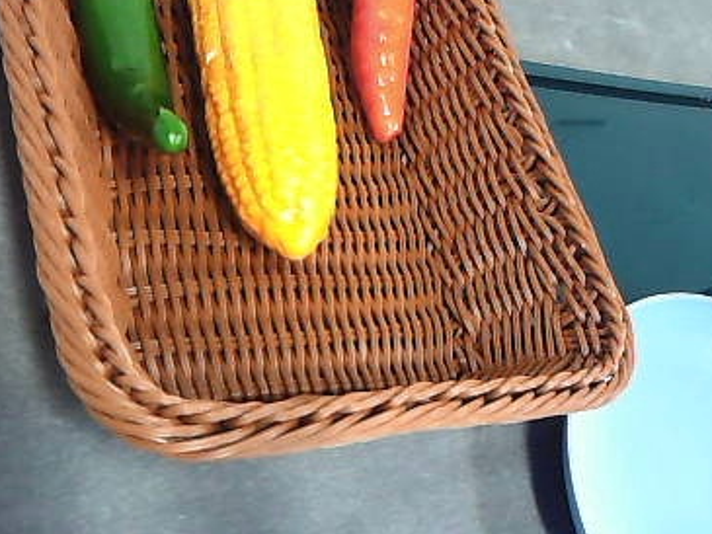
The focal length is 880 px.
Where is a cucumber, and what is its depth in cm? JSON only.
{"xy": [119, 12], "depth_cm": 31.4}
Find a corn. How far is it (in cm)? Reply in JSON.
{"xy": [268, 86], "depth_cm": 30.6}
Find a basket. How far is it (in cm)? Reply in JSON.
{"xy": [295, 285], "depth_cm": 33.1}
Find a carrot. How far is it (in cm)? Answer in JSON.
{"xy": [385, 20], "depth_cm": 37.3}
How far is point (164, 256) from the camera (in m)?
0.312
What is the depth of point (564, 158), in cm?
45.8
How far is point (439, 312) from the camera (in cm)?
35.9
